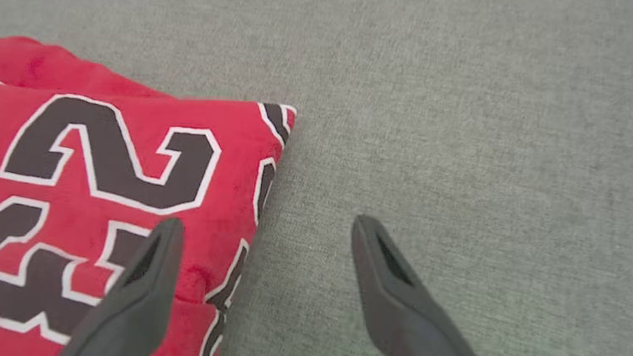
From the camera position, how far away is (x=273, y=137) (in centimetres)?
16.1

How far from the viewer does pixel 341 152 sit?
0.607 feet

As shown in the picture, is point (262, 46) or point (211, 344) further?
point (262, 46)

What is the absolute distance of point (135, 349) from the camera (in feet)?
0.244

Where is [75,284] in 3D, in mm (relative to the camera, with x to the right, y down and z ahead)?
(-72, 32, 118)

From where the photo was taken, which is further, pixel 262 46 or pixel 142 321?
pixel 262 46

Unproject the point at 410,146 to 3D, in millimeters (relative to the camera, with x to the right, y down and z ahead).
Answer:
(40, -14, 185)

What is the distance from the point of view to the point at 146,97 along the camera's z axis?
16.8cm

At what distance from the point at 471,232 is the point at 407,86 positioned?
75 millimetres

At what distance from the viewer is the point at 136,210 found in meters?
0.130

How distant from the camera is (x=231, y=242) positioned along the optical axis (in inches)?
5.42

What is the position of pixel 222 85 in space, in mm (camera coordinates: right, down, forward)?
(-48, -48, 208)

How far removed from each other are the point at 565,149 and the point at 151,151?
6.49 inches

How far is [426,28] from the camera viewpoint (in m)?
0.223

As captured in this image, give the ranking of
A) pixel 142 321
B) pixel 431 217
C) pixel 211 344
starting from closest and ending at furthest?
pixel 142 321 < pixel 211 344 < pixel 431 217

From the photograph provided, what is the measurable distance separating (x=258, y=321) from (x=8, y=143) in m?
0.117

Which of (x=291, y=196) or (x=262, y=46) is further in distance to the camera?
(x=262, y=46)

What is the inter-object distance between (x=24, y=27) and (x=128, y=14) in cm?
7.6

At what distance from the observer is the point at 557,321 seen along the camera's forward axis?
151 millimetres

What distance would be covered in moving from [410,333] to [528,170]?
0.126m

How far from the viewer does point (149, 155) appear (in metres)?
0.145

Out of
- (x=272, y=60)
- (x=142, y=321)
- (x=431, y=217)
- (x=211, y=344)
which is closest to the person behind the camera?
(x=142, y=321)

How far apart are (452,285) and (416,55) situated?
0.370ft
